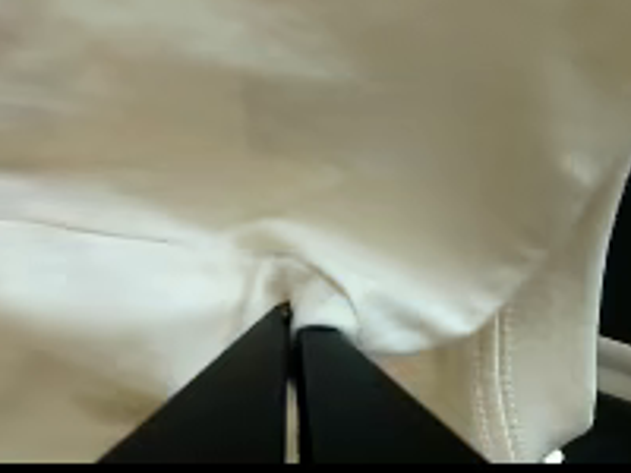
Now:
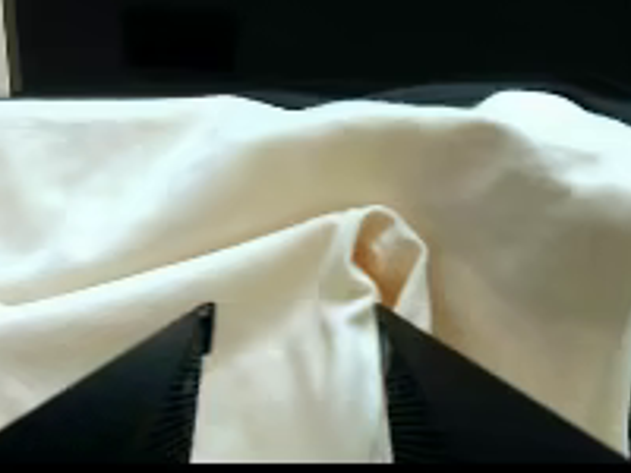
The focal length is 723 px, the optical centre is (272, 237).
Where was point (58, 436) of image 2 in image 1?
on the gripper
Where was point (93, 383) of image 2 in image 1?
on the gripper
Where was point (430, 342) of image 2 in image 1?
on the gripper
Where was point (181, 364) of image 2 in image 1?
on the gripper
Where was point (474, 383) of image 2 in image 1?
on the gripper
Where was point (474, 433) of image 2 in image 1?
on the gripper
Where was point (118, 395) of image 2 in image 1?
on the gripper
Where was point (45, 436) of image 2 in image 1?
on the gripper
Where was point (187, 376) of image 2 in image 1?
on the gripper
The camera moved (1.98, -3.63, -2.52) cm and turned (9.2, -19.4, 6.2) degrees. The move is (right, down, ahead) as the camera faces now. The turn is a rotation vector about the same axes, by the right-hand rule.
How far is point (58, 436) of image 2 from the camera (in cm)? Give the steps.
In image 1: it moves with the camera, so can't triangulate
Estimated depth ≈ 10.5 cm
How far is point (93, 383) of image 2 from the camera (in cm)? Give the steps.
In image 1: it moves with the camera, so can't triangulate
Estimated depth ≈ 12.3 cm
